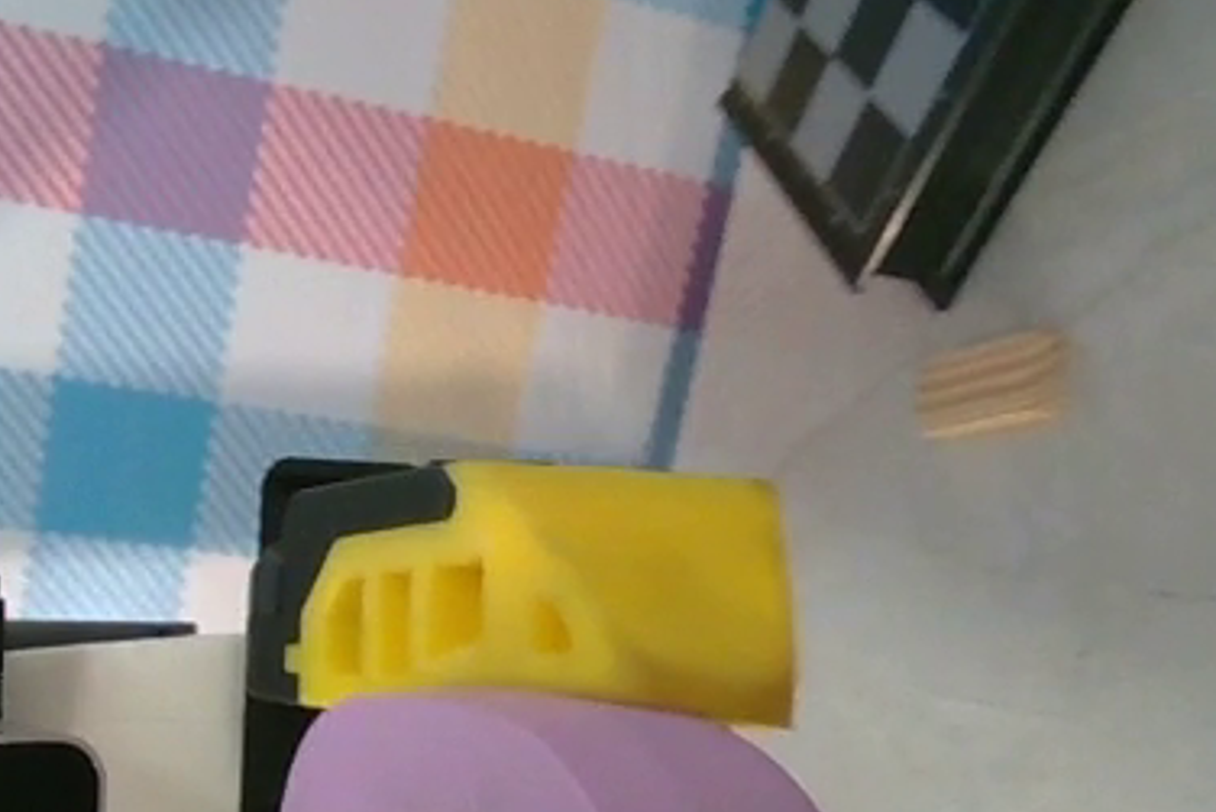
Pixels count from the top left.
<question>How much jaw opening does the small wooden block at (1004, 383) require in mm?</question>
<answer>32</answer>
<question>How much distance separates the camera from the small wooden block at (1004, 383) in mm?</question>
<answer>451</answer>
